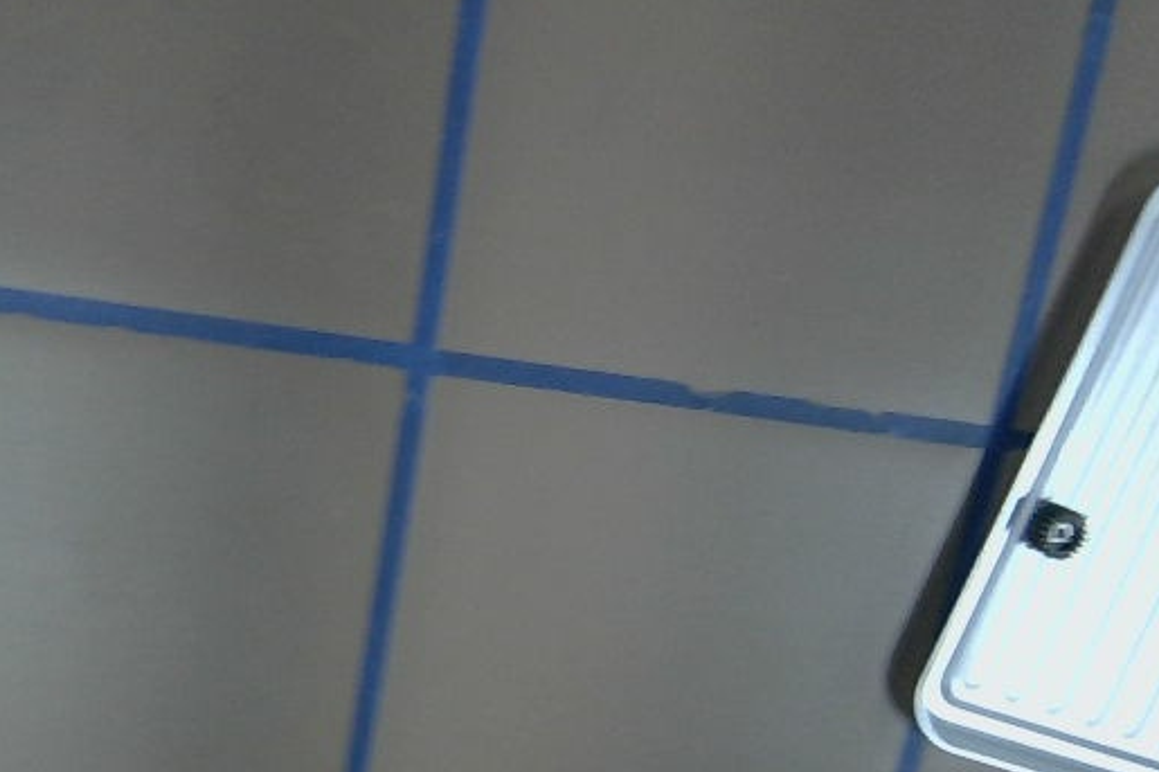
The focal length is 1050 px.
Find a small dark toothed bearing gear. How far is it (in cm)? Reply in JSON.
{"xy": [1054, 530], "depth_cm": 43.5}
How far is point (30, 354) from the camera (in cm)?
40.0
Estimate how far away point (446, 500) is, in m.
0.423
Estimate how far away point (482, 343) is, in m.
0.409
